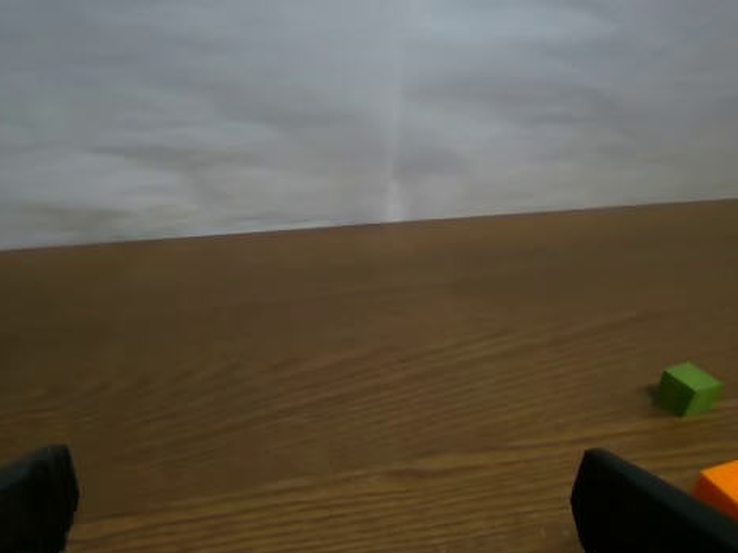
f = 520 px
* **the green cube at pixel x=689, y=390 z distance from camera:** 36 centimetres
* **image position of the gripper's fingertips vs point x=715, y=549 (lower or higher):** higher
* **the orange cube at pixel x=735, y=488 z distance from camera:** 23 centimetres
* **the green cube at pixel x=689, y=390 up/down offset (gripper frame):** down: 15 centimetres
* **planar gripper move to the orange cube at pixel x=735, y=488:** right: 18 centimetres and down: 10 centimetres
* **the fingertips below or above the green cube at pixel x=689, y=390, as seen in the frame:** below
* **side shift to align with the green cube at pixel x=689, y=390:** right: 25 centimetres
